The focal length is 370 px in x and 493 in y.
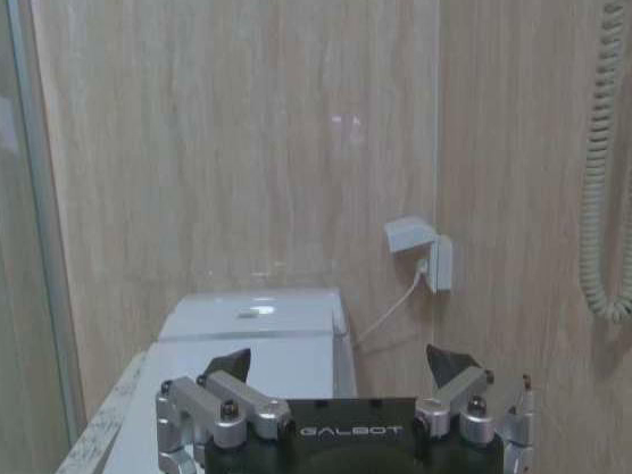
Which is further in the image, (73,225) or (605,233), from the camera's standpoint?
(73,225)

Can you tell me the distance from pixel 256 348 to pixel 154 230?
50.7cm

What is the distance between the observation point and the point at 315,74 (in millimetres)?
982

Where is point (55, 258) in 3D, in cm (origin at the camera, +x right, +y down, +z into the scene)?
(-74.2, 4.6, 105.7)

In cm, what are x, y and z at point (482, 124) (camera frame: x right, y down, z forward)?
(33.0, -16.7, 72.0)

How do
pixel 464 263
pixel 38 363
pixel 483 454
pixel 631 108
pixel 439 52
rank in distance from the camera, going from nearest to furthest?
1. pixel 483 454
2. pixel 631 108
3. pixel 464 263
4. pixel 439 52
5. pixel 38 363

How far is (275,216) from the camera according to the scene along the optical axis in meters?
1.036

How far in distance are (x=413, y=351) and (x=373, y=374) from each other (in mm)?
127

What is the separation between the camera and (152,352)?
29.36 inches

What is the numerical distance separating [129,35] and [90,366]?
73.2 cm

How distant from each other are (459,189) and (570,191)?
378 mm

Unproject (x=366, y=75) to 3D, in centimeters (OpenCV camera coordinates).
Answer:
(13.5, -32.2, 97.9)

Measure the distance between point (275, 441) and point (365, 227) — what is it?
91.3 cm

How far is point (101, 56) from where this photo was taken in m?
0.997

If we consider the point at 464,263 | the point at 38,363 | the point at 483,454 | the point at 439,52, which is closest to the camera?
the point at 483,454

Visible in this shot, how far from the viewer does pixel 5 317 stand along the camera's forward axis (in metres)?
0.951

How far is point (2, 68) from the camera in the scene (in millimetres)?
958

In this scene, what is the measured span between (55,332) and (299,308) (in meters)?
0.761

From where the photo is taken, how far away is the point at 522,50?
57.1 centimetres

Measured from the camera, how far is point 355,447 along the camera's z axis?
13.4 centimetres

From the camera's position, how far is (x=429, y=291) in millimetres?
1038

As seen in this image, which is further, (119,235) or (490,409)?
(119,235)

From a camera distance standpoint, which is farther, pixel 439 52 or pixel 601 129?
pixel 439 52
